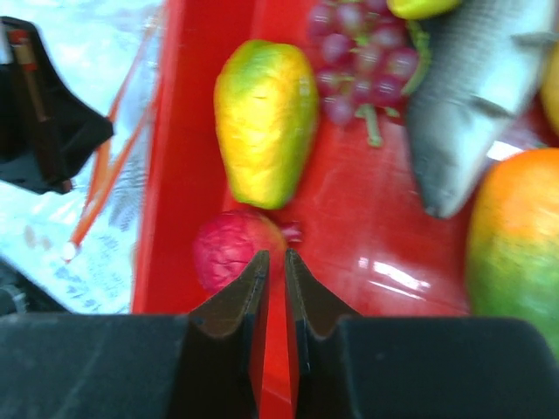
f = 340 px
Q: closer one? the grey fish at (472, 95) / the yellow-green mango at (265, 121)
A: grey fish
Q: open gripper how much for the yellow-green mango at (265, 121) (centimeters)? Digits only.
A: 6.6
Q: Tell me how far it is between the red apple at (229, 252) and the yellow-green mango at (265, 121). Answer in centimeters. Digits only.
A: 8.4
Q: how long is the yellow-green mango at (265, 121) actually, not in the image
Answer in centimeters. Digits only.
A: 10.5
